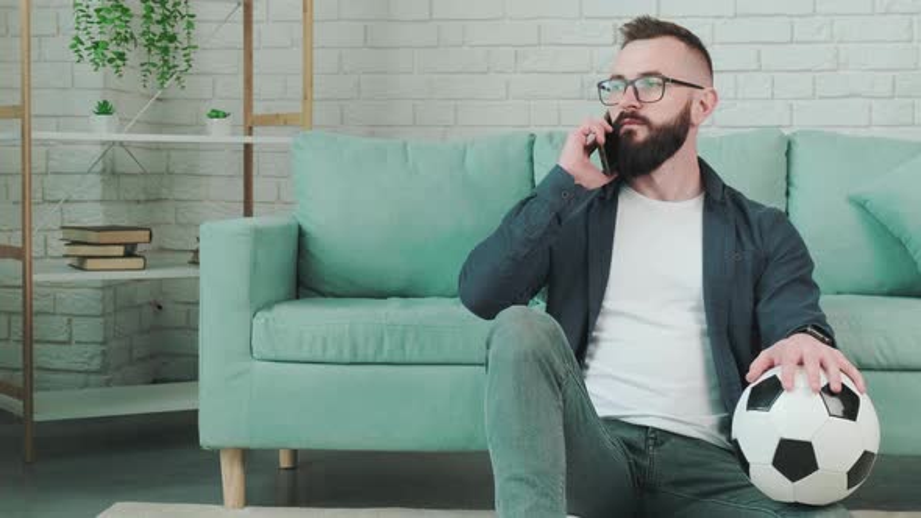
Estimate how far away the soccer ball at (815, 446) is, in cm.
166.5
